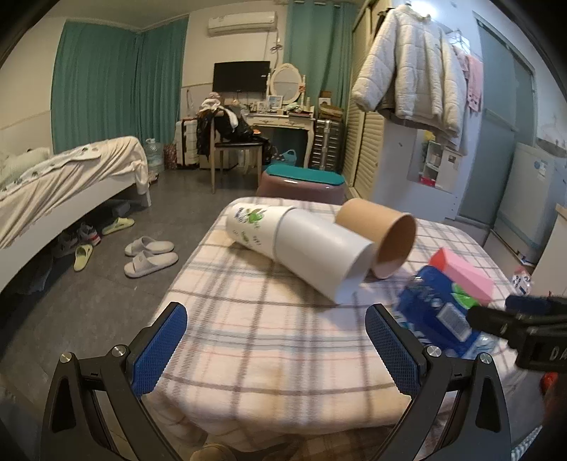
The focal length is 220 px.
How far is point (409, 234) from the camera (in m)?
0.254
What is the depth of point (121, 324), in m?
0.678
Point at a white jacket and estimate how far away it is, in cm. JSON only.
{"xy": [426, 92], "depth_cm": 69.2}
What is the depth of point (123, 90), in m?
2.097
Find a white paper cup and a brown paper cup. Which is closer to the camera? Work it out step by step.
White paper cup: at (252, 225), depth ≈ 25.3 cm
Brown paper cup: at (382, 231), depth ≈ 21.7 cm
Depths: 21.7 < 25.3
Closer to the camera: brown paper cup
